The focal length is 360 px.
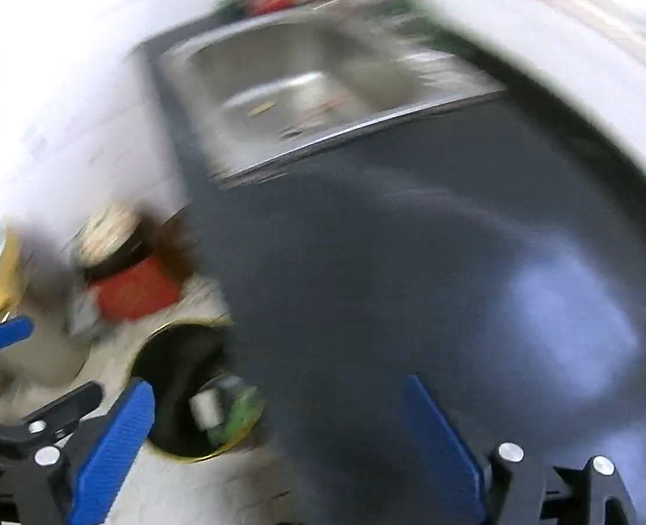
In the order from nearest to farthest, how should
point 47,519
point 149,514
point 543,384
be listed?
point 47,519 → point 543,384 → point 149,514

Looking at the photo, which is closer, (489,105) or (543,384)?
(543,384)

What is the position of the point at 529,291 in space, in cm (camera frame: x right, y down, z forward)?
(18.4, 2.2, 28.1)

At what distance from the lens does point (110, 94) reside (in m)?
0.767

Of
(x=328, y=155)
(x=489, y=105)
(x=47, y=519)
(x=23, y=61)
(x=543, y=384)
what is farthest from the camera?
(x=23, y=61)

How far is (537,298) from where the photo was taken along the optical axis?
27.7 cm

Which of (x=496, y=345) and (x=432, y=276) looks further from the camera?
(x=432, y=276)

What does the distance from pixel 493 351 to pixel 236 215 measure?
26.1 centimetres

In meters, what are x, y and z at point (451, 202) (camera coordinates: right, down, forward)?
(0.127, -0.059, 0.337)

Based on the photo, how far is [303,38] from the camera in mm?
669

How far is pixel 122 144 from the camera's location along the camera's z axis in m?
0.897

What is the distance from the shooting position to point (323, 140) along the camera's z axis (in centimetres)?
38.2

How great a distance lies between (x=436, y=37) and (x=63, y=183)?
105.1 cm

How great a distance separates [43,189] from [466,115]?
111.2 centimetres

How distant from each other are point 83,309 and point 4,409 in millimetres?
645

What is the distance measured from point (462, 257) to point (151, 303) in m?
1.040

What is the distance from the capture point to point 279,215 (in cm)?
33.9

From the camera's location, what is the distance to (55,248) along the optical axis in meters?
1.009

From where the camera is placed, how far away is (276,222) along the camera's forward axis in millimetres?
335

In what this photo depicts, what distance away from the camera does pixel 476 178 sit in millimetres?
353

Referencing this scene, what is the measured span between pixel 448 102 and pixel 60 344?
1218 millimetres

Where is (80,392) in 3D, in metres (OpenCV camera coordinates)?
(-0.129, 0.069, 0.152)

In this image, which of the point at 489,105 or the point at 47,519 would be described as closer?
the point at 47,519
